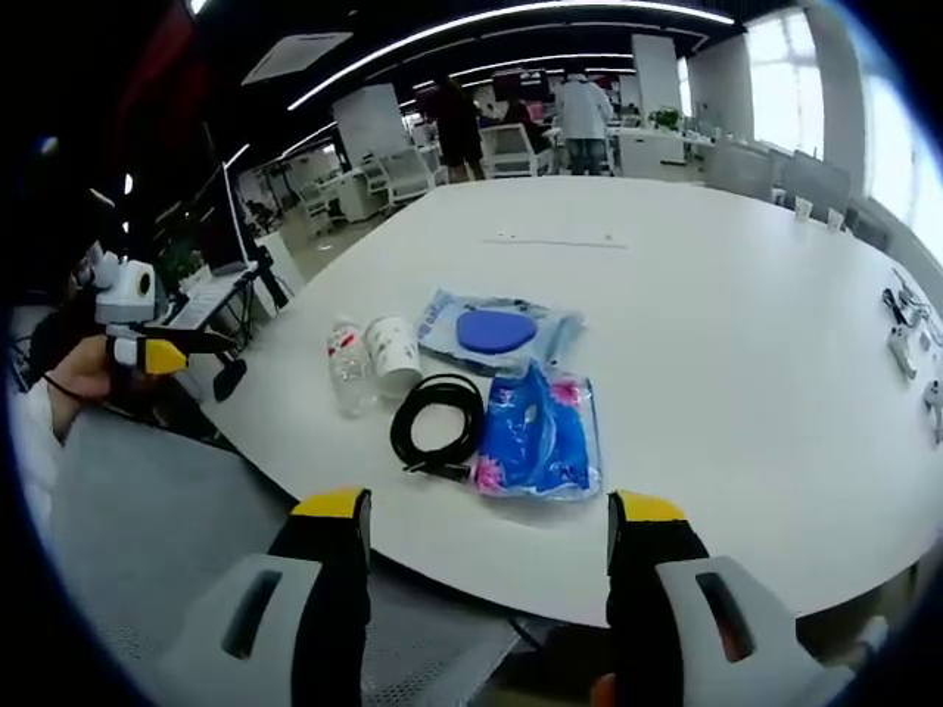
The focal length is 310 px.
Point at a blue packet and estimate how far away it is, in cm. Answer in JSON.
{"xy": [538, 449], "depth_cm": 24.7}
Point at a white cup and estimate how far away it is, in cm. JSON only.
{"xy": [391, 335], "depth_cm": 35.0}
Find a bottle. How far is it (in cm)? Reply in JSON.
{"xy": [348, 361], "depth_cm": 35.4}
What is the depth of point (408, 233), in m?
0.779
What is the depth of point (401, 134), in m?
4.355
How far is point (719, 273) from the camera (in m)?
0.411
